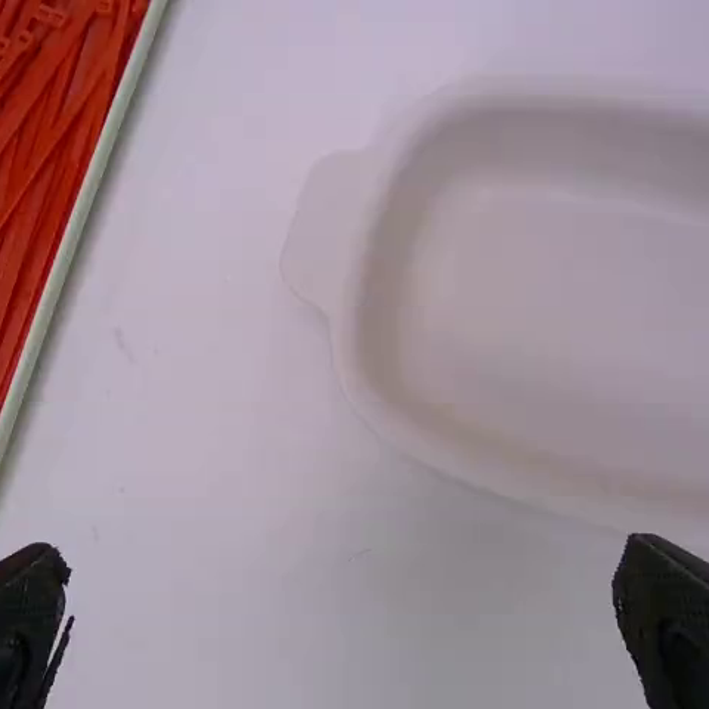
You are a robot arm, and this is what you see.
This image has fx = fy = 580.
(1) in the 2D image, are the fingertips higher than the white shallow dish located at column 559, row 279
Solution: no
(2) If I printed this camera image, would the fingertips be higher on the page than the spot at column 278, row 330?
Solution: no
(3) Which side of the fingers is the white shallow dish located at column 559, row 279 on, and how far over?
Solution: right 87 mm
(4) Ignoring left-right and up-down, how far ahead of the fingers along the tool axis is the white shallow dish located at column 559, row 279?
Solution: ~154 mm
